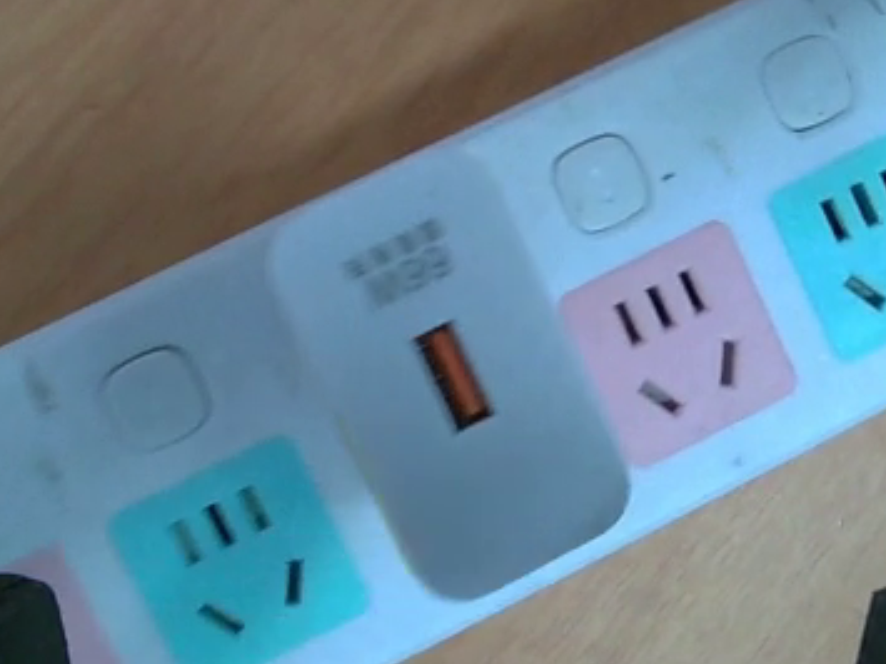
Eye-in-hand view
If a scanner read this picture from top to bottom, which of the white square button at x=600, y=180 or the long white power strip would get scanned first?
the white square button

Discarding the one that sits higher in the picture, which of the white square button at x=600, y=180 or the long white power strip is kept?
the long white power strip

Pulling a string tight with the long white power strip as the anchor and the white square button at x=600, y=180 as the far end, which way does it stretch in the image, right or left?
right

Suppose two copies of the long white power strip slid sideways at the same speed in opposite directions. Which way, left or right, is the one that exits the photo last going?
right

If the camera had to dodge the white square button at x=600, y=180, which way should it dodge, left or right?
left

